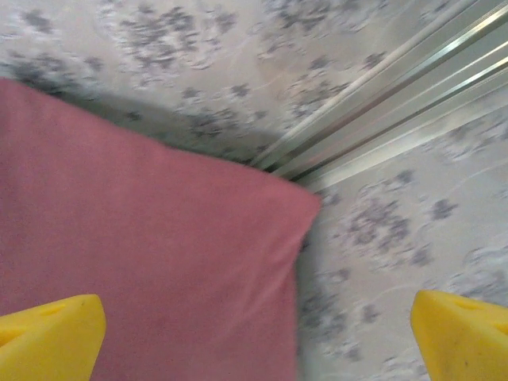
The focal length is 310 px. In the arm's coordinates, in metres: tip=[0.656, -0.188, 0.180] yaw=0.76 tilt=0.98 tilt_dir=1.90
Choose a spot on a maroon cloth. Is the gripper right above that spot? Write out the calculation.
Maroon cloth: pixel (143, 246)
Going straight down, the gripper lands at: (152, 319)
Error right in the picture ≈ -0.011 m
Error up in the picture ≈ 0.044 m
Picture right, in the arm's axes = (cos(yaw), sin(yaw)) = (cos(0.76), sin(0.76)) = (0.725, 0.689)
Picture up, in the arm's axes = (-sin(yaw), cos(yaw)) = (-0.689, 0.725)
Move = error right × picture right + error up × picture up = -0.011 × (0.725, 0.689) + 0.044 × (-0.689, 0.725) = (-0.038, 0.024) m
Goal = tip + move = (0.656, -0.188) + (-0.038, 0.024) = (0.618, -0.164) m
Length of the move = √((-0.038)² + 0.024²) = 0.045 m
Lined up (within 0.02 m)? 0.045 ≥ 0.02, so no
